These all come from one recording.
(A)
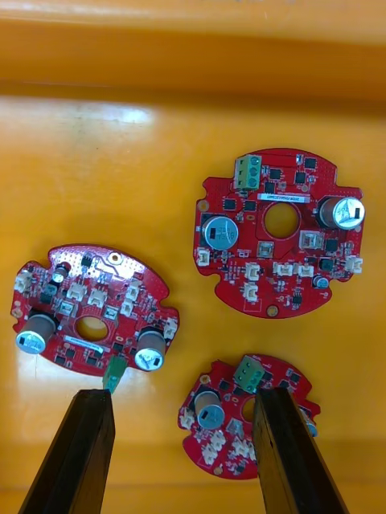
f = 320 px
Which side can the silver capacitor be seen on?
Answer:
right
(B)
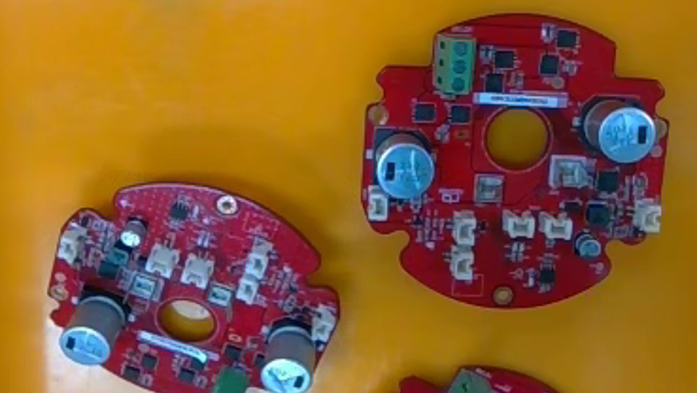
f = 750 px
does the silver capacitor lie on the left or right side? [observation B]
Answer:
left
